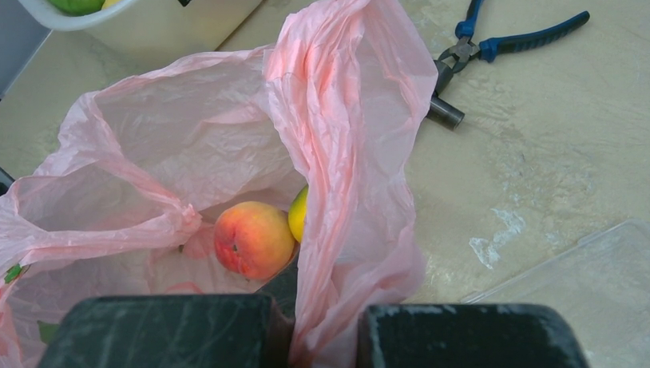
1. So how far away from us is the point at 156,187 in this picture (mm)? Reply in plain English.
The camera is 279 millimeters from the point at 156,187.
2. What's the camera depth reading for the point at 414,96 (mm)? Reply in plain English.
Its depth is about 121 millimeters.
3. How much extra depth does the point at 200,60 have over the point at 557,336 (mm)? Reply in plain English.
231 millimeters, approximately.
